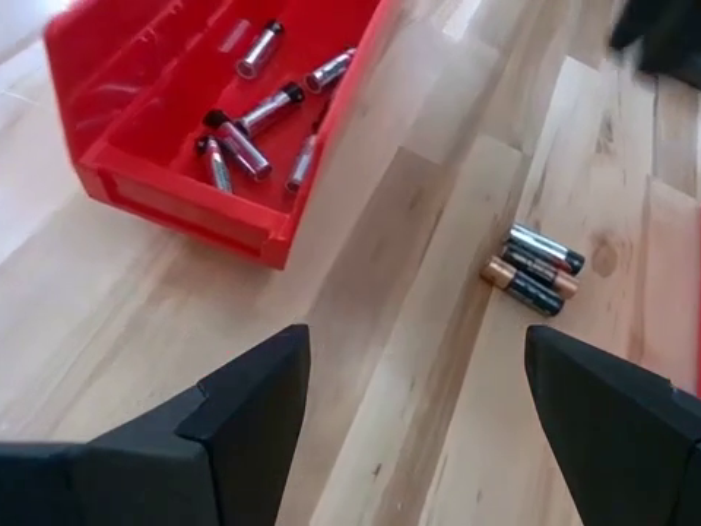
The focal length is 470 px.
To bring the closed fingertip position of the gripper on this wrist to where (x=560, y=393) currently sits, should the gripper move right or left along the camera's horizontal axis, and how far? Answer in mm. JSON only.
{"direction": "right", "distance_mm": 23}

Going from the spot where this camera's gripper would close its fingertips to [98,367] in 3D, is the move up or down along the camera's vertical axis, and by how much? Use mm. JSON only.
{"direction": "down", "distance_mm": 26}

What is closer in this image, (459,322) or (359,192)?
(459,322)

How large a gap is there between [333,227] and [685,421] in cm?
22.2

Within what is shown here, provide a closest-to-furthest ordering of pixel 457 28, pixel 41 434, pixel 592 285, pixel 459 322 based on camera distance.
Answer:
1. pixel 41 434
2. pixel 459 322
3. pixel 592 285
4. pixel 457 28

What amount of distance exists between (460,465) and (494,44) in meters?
0.34

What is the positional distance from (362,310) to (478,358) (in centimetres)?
6.7

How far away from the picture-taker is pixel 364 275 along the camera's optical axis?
0.26 meters

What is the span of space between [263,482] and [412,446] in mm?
157

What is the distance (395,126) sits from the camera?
32.0 centimetres

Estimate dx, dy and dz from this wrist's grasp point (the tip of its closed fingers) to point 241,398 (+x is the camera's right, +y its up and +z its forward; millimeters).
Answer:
(-33, 0, -38)

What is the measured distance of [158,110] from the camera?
0.24 m

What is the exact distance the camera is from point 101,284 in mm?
231

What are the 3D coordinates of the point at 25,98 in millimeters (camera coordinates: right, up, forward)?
(-180, 92, 274)

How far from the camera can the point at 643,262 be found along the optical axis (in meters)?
0.30

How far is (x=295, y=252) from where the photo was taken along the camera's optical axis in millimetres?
259

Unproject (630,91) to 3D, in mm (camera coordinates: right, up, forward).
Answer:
(246, 151, 398)

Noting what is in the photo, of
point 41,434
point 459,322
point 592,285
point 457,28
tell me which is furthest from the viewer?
point 457,28

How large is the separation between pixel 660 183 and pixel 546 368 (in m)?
0.33

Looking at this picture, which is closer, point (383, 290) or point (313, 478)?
point (313, 478)

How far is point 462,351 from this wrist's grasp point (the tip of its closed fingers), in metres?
0.15

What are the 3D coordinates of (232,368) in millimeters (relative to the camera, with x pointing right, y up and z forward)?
(-20, -18, 81)

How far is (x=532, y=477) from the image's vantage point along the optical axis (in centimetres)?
22.3

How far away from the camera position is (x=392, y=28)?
372 mm

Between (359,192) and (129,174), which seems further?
(359,192)

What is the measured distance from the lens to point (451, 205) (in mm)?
296

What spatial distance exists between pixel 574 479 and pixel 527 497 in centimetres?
15.9
